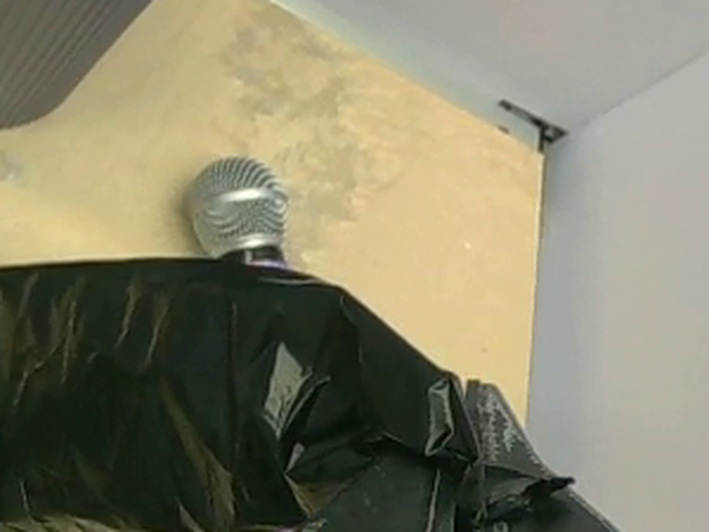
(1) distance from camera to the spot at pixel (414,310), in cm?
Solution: About 57.6 cm
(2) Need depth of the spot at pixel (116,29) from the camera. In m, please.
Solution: About 0.404 m
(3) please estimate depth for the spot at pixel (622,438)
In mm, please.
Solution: About 552 mm
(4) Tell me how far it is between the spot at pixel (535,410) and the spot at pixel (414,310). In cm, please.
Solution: About 10.9 cm
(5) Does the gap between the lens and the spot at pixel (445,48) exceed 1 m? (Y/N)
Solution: N
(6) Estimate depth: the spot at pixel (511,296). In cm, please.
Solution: About 62.5 cm
